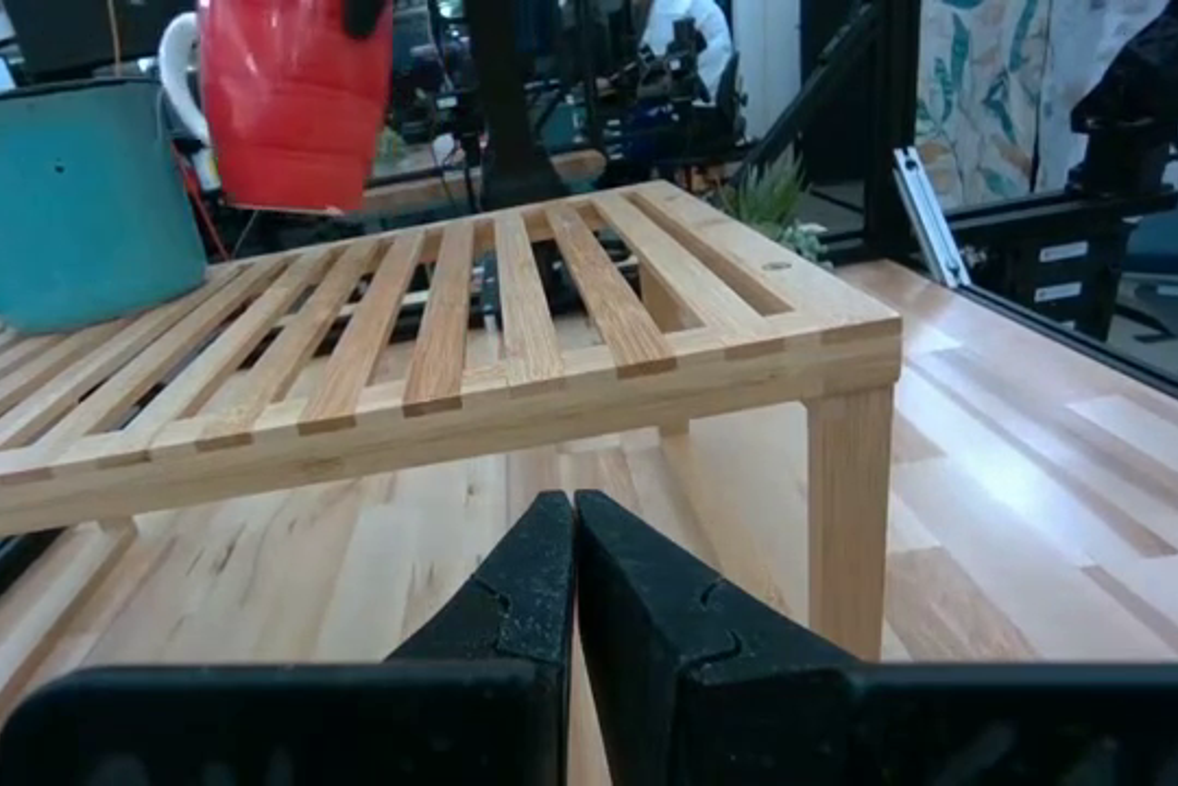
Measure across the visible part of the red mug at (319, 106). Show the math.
True size ≈ 8.0 cm
Edge pixels: (203, 106), (385, 106)
Size in the image = 385 - 203 = 182 px
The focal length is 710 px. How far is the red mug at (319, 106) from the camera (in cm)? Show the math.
Depth = focal length * true size / size in the image = 710 * 8.0 / 182 = 31.2 cm
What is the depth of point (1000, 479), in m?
0.404
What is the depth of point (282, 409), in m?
0.207
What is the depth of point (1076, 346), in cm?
53.0
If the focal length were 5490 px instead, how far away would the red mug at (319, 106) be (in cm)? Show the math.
Depth = focal length * true size / size in the image = 5490 * 8.0 / 182 = 241.3 cm
